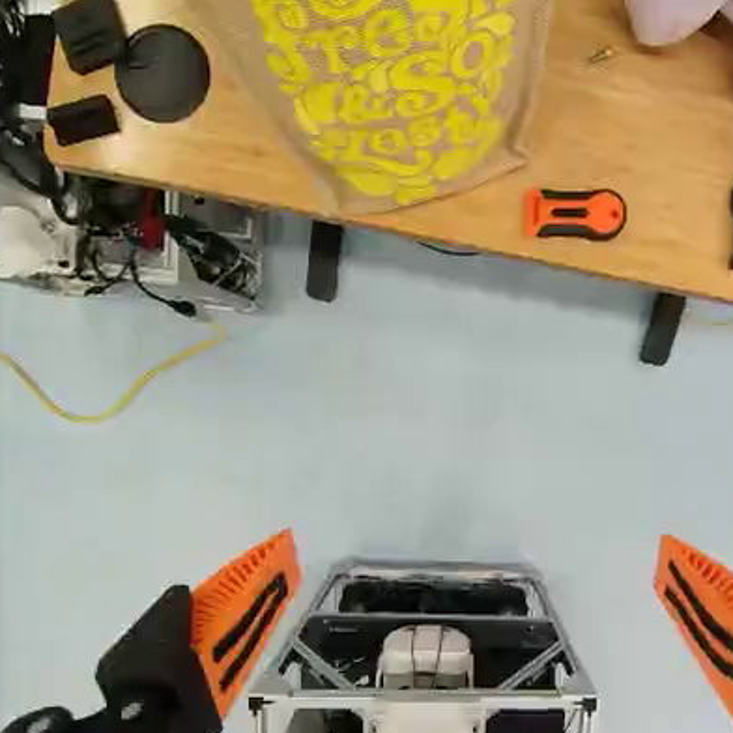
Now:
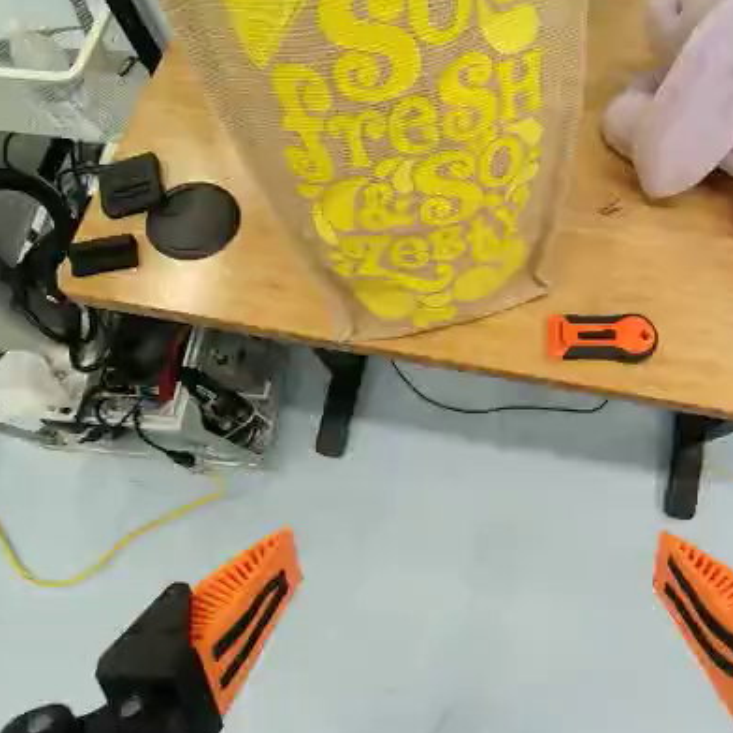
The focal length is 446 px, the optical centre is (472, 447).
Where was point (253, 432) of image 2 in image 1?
[243, 276]
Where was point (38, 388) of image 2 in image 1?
[33, 243]
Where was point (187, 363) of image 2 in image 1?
[170, 210]
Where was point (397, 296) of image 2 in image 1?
[379, 178]
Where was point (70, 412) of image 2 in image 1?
[68, 265]
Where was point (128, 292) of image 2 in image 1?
[111, 160]
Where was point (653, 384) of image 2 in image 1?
[617, 262]
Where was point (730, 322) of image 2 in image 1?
[698, 197]
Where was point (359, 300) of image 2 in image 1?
[343, 180]
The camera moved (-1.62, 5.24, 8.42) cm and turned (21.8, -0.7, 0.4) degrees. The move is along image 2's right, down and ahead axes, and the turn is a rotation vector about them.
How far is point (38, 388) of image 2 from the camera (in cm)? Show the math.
In image 1: (33, 243)
Lens distortion: too large to triangulate
Depth by eye ≈ 65.3 cm
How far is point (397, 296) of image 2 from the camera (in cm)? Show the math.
In image 1: (379, 178)
Lens distortion: small
Corrected for the turn = (379, 178) rotated by (-21.8, 0.7, -0.4) degrees = (396, 375)
Disparity in y = 375 - 296 = 79 px
Pixels from centre = 375 - 447 = -72 px
Depth = (focal length · move down - pixels from centre · move ahead) / disparity = (446 · 5.24 - (-72) · 8.42) / 79 = (2337.04 - (-606.24)) / 79 = 2943.28 / 79 = 37.3 cm
